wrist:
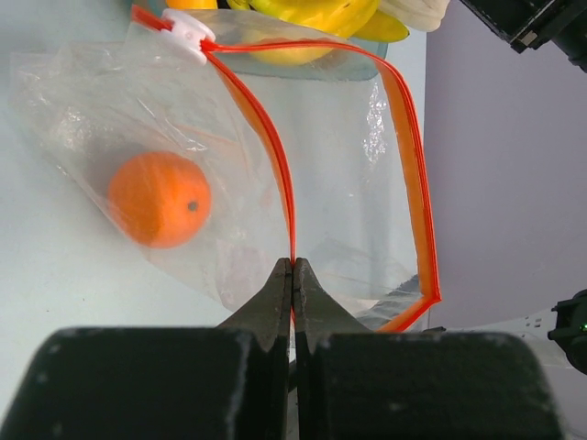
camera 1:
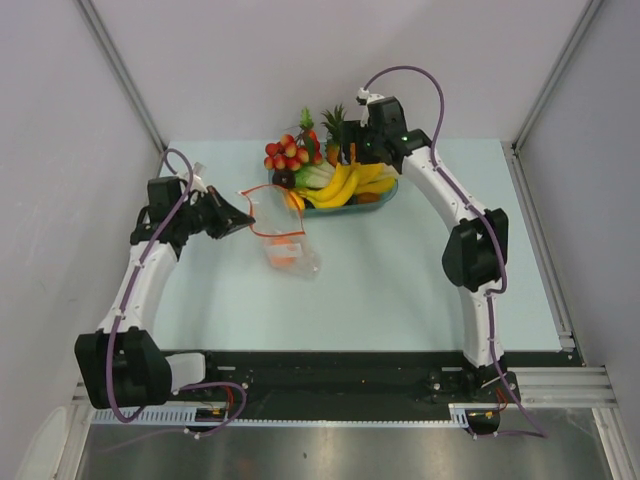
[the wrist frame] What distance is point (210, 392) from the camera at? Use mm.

31

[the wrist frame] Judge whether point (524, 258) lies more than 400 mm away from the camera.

yes

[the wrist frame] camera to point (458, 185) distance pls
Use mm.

857

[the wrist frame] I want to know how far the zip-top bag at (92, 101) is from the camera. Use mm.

269

